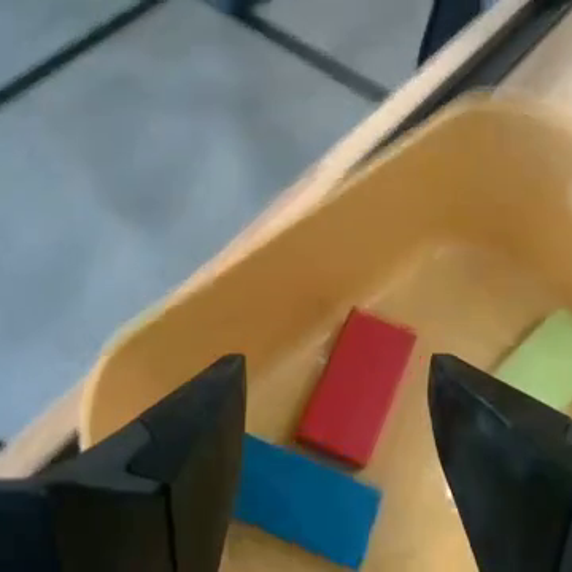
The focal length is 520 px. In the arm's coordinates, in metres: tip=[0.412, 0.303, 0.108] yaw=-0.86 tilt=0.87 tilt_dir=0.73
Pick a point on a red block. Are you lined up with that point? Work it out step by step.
Red block: pixel (353, 391)
Spot straight below the gripper: (329, 467)
Gap right in the image ≈ 0.010 m
Gap up in the image ≈ 0.028 m
Image right, in the arm's axes = (cos(yaw), sin(yaw)) = (cos(-0.86), sin(-0.86)) = (0.652, -0.758)
Image up, in the arm's axes = (-sin(yaw), cos(yaw)) = (0.758, 0.652)
Move = gap right · image right + gap up · image up = 0.010 · (0.652, -0.758) + 0.028 · (0.758, 0.652) = (0.028, 0.011) m
New position = tip + move = (0.412, 0.303) + (0.028, 0.011) = (0.440, 0.314) m
Length of the move = √(0.028² + 0.011²) = 0.030 m
Lined up (within 0.02 m)? 0.030 ≥ 0.02, so no
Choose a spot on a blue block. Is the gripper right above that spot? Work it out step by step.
Blue block: pixel (301, 501)
Spot straight below the gripper: (329, 467)
Gap right in the image ≈ -0.011 m
Gap up in the image ≈ -0.011 m
Image right, in the arm's axes = (cos(yaw), sin(yaw)) = (cos(-0.86), sin(-0.86)) = (0.652, -0.758)
Image up, in the arm's axes = (-sin(yaw), cos(yaw)) = (0.758, 0.652)
Move = gap right · image right + gap up · image up = -0.011 · (0.652, -0.758) + (-0.011) · (0.758, 0.652) = (-0.016, 0.001) m
New position = tip + move = (0.412, 0.303) + (-0.016, 0.001) = (0.396, 0.304) m
Length of the move = √((-0.016)² + 0.001²) = 0.016 m
Lined up (within 0.02 m)? 0.016 < 0.02, so yes
